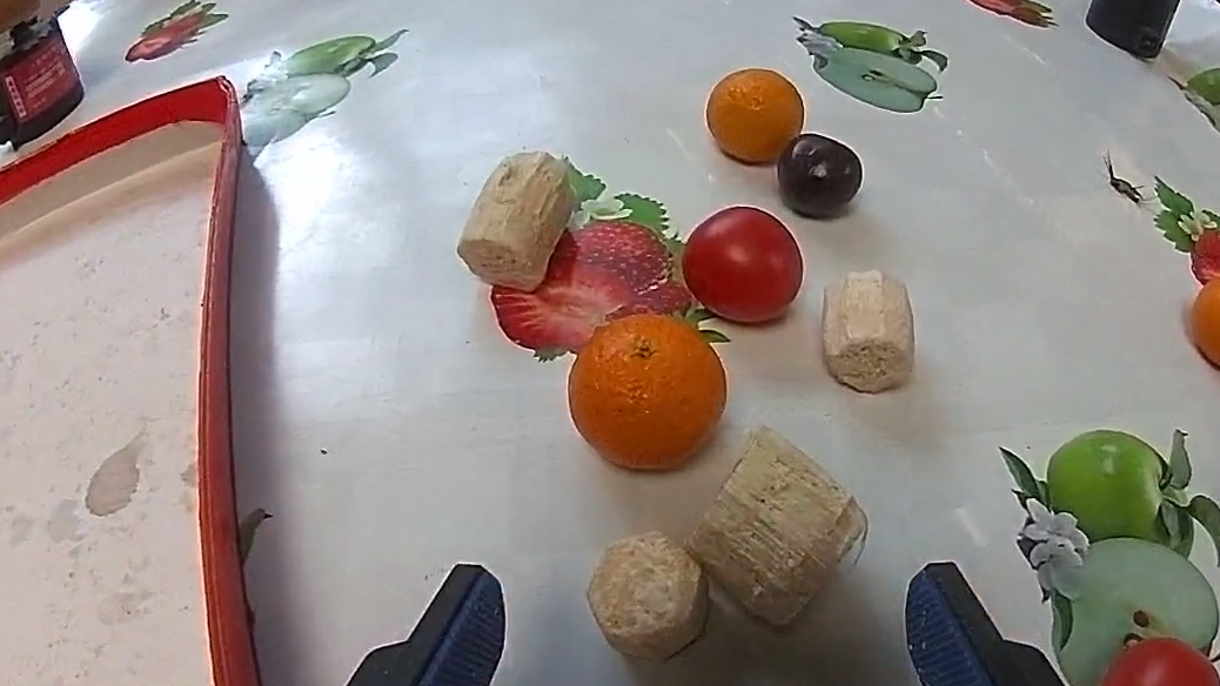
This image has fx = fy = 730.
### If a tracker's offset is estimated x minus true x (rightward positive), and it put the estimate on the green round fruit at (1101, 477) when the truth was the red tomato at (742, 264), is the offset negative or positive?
positive

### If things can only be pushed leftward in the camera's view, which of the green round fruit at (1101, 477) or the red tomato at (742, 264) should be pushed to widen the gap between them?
the red tomato

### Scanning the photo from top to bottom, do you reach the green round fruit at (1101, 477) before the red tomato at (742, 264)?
no

